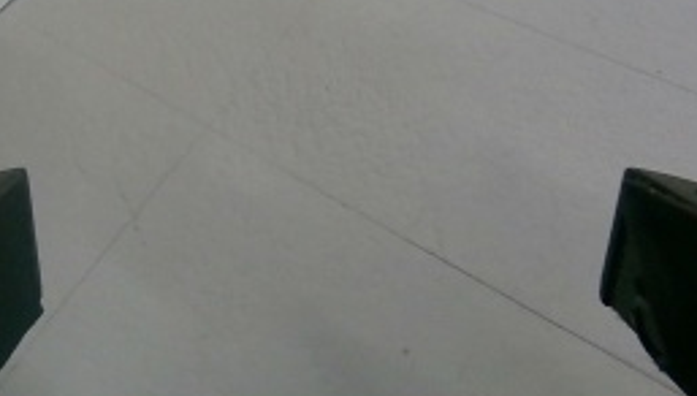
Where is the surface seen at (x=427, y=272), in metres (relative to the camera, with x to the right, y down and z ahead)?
(0.022, 0.021, 0.176)

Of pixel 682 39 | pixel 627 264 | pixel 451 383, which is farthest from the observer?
pixel 682 39

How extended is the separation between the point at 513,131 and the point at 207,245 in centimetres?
10.3

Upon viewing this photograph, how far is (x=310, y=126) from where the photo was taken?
0.20m

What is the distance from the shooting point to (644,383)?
164 millimetres

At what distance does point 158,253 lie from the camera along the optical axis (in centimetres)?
17.6

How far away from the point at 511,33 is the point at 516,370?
113 mm

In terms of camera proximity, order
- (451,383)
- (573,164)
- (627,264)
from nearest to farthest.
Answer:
(627,264)
(451,383)
(573,164)

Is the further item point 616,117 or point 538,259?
point 616,117

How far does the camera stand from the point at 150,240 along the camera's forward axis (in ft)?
0.58

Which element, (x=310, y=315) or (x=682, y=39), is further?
(x=682, y=39)

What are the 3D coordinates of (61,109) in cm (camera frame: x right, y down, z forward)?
(-10.2, -3.1, 19.7)

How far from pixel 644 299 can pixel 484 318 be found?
0.08 meters

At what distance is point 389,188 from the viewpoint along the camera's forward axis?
18.6 cm

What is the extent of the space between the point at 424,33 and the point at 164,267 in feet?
0.40

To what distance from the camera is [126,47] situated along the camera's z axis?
0.21 m

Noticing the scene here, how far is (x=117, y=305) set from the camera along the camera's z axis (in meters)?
0.17

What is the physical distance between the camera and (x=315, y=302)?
0.561 feet

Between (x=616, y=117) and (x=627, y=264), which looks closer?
(x=627, y=264)

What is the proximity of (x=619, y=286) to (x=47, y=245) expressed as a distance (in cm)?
15.7

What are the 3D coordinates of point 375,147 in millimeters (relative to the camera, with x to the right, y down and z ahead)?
(8, -16, 192)

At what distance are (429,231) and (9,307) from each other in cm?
12.8

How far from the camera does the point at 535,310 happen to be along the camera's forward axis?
0.563 ft
